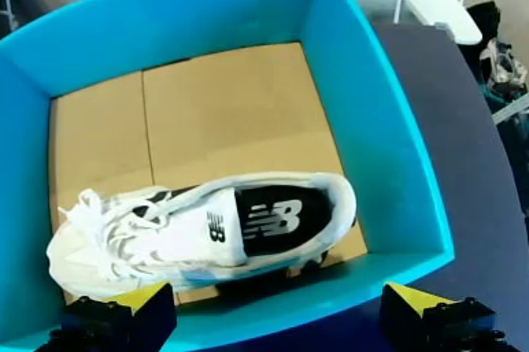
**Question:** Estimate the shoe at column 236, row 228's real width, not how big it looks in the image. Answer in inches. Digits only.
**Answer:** 3

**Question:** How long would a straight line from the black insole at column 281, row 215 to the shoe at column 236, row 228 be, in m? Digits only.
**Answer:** 0.08

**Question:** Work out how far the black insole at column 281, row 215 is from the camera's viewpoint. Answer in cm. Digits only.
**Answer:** 26

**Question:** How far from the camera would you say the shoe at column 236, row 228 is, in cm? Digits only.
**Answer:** 19

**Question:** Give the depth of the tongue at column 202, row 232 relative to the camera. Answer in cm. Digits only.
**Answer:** 19

